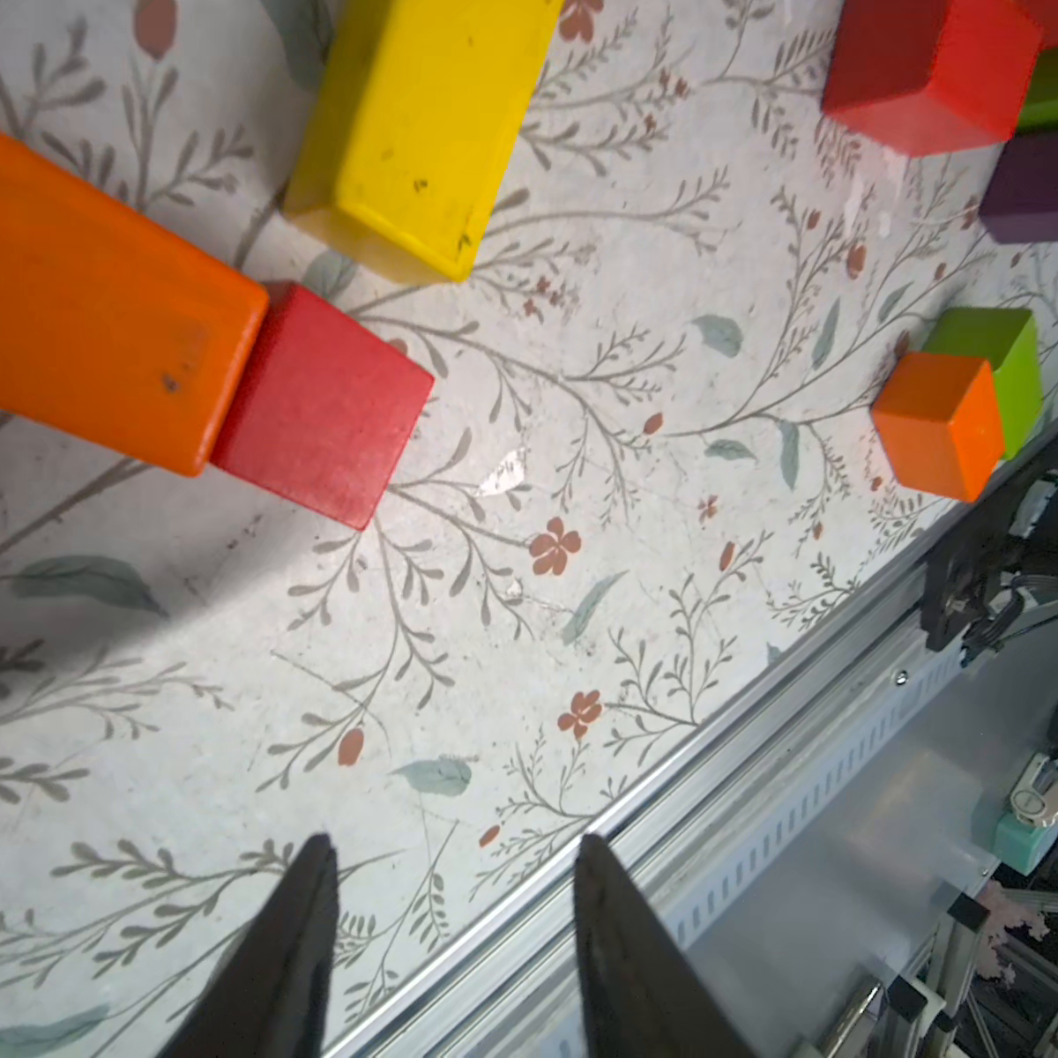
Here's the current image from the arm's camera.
Input: Looking at the red cube, how wide is it in inches?
Output: 1.1
Input: The metal rail — depth in inches?
Output: 11.7
